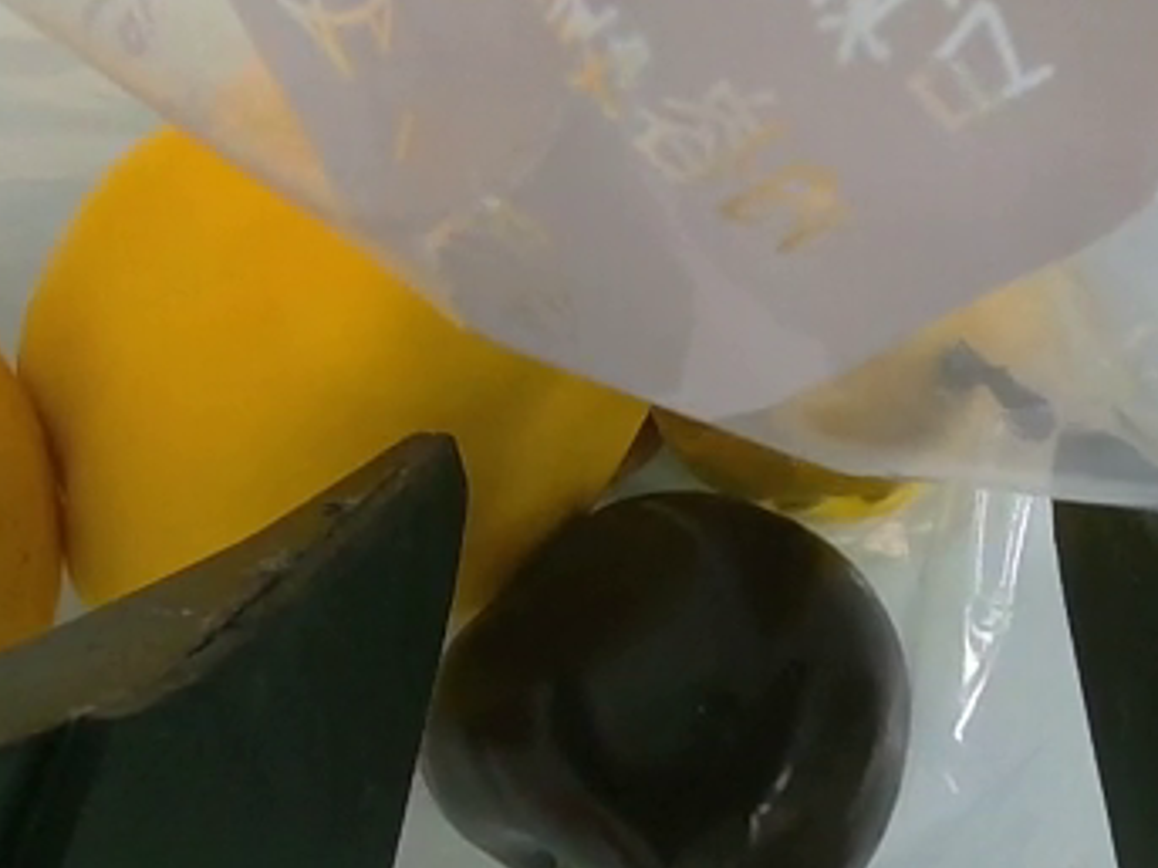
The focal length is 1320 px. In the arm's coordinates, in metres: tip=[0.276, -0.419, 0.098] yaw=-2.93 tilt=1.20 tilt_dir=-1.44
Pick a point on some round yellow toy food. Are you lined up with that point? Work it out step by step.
Round yellow toy food: at (221, 352)
Spot straight below the gripper: (725, 497)
Error right in the picture ≈ -0.060 m
Error up in the picture ≈ 0.014 m
Picture right, in the arm's axes = (cos(yaw), sin(yaw)) = (cos(-2.93), sin(-2.93)) = (-0.978, -0.210)
Picture up, in the arm's axes = (-sin(yaw), cos(yaw)) = (0.210, -0.978)
Move = error right × picture right + error up × picture up = -0.060 × (-0.978, -0.210) + 0.014 × (0.210, -0.978) = (0.062, -0.001) m
Target = tip + move = (0.276, -0.419) + (0.062, -0.001) = (0.338, -0.420) m
Distance to move = √(0.062² + (-0.001)²) = 0.062 m
Lined up (within 0.02 m)? 0.062 ≥ 0.02, so no
